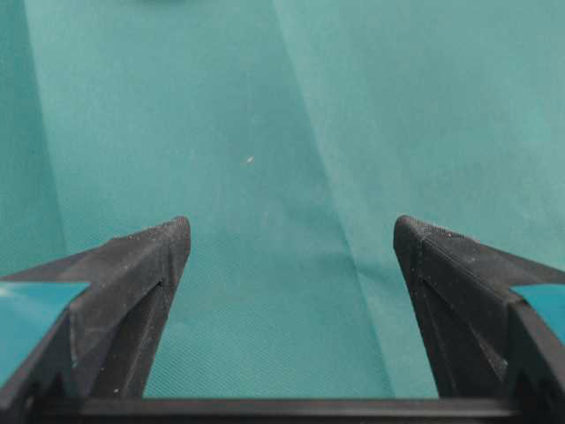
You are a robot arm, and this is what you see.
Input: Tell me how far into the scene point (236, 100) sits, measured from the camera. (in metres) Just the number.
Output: 0.300
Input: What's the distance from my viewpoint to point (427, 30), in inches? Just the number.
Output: 12.0
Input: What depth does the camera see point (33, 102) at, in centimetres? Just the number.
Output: 30.5
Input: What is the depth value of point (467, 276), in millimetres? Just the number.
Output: 113
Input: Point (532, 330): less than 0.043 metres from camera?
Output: no
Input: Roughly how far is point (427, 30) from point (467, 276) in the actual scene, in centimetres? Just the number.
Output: 22.5
